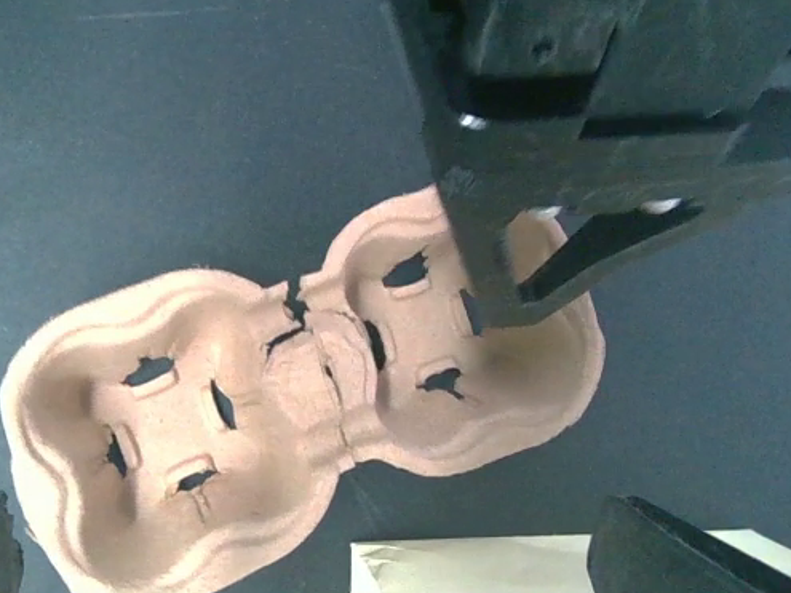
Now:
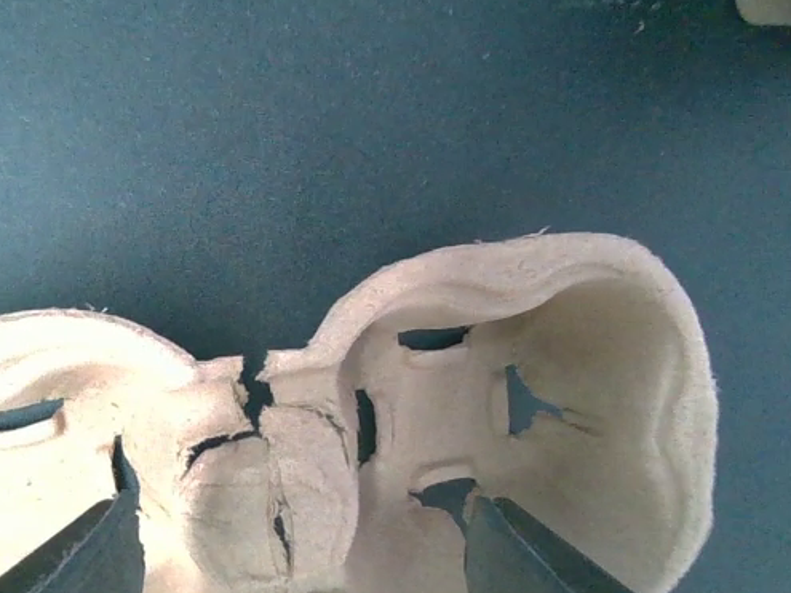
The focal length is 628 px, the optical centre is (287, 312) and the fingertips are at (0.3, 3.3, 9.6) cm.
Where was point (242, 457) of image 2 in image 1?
[298, 341]
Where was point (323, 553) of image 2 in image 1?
[359, 390]
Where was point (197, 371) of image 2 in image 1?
[263, 293]
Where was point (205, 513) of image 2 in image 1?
[284, 379]
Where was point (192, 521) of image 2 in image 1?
[277, 386]
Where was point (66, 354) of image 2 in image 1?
[190, 294]
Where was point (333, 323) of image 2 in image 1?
[333, 253]
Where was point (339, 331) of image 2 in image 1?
[338, 256]
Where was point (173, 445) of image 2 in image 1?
[256, 346]
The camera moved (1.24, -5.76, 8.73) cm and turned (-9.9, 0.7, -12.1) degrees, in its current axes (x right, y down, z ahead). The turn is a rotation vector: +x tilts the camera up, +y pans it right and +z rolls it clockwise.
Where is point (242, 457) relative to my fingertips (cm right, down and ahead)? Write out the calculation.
Match in image 1: (298, 341)
Lens distortion: small
Without the rotation = (298, 341) rotated by (9.9, -0.7, 12.1) degrees = (296, 234)
Disparity in y = 234 - 457 = -223 px
Pixels from centre = 234 - 312 = -78 px
Depth = (focal length * move down - pixels from centre * move ahead) / disparity = (628 * (-5.76) - (-78) * 8.73) / (-223) = (-3617.28 - (-680.94)) / (-223) = -2936.34 / (-223) = 13.2 cm
Right of the camera = (x - centre x) * depth / focal length = (242 - 287) * 13.2 / 628 = -0.9 cm
Down from the camera = (y - centre y) * depth / focal length = (457 - 312) * 13.2 / 628 = 3.0 cm
From the fingertips = (right, down, depth) - fingertips = (-0.9, 3.0, 13.2) - (0.3, 3.3, 9.6) = (-1.2, -0.3, 3.6) cm
Between the fingers? no
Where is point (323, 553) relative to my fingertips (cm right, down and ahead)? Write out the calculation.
Match in image 1: (359, 390)
Lens distortion: small
Without the rotation = (359, 390) rotated by (9.9, -0.7, 12.1) degrees = (344, 294)
Disparity in y = 294 - 553 = -259 px
Pixels from centre = 294 - 312 = -18 px
Depth = (focal length * move down - pixels from centre * move ahead) / disparity = (628 * (-5.76) - (-18) * 8.73) / (-259) = (-3617.28 - (-157.14)) / (-259) = -3460.14 / (-259) = 13.4 cm
Right of the camera = (x - centre x) * depth / focal length = (323 - 287) * 13.4 / 628 = 0.8 cm
Down from the camera = (y - centre y) * depth / focal length = (553 - 312) * 13.4 / 628 = 5.1 cm
From the fingertips = (right, down, depth) - fingertips = (0.8, 5.1, 13.4) - (0.3, 3.3, 9.6) = (0.5, 1.8, 3.8) cm
Between the fingers? no
